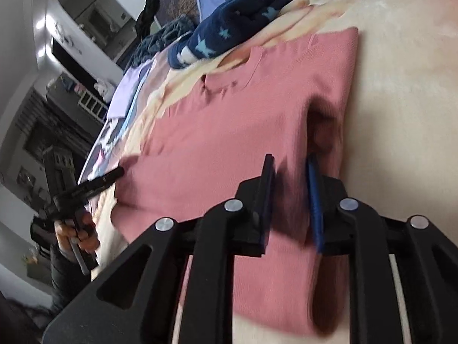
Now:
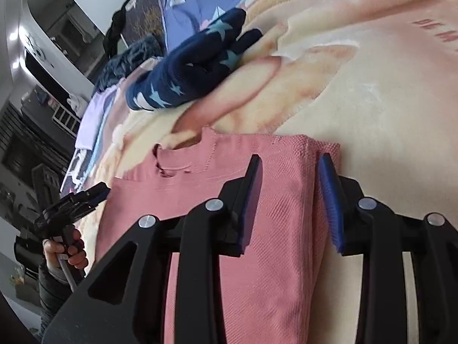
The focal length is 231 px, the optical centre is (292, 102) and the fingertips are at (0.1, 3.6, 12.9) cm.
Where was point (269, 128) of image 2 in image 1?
[306, 35]
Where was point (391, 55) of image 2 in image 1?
out of view
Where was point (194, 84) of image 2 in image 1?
[240, 28]
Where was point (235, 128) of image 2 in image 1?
[279, 43]
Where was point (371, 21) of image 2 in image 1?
out of view
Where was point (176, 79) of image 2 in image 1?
[225, 24]
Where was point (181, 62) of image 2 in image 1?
[230, 10]
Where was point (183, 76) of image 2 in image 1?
[232, 21]
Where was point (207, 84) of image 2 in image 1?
[251, 29]
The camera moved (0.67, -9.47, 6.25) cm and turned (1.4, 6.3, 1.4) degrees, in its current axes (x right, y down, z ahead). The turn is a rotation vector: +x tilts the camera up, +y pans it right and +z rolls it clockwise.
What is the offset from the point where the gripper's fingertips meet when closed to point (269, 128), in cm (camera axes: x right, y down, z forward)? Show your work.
Match in image 1: (306, 35)
Lens distortion: small
With the camera's turn undone = (306, 35) rotated by (-1.4, -6.3, -1.4) degrees = (279, 41)
Parallax in y = 41 - 128 = -87 px
Pixels from centre = 41 - 102 = -61 px
Depth = (focal length * move down - pixels from centre * move ahead) / parallax = (231 * (-9.47) - (-61) * 6.25) / (-87) = (-2187.57 - (-381.25)) / (-87) = -1806.32 / (-87) = 20.8 cm
Right of the camera = (x - centre x) * depth / focal length = (269 - 292) * 20.8 / 231 = -2.1 cm
Down from the camera = (y - centre y) * depth / focal length = (128 - 102) * 20.8 / 231 = 2.3 cm
From the fingertips = (right, down, depth) - fingertips = (-2.1, 2.3, 20.8) - (0.1, 3.6, 12.9) = (-2.2, -1.3, 7.9) cm
If I closed now, would that point be between the fingertips? no
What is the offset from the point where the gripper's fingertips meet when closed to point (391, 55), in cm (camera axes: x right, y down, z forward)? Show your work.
Match in image 1: out of view, so can't triangulate
Estimated depth ≈ 19.9 cm
Right of the camera ≈ 9.2 cm
Down from the camera ≈ -4.4 cm
From the fingertips = (right, down, depth) - fingertips = (9.2, -4.4, 19.9) - (0.1, 3.6, 12.9) = (9.1, -8.0, 7.0) cm
If I closed now, would that point be between the fingertips? no
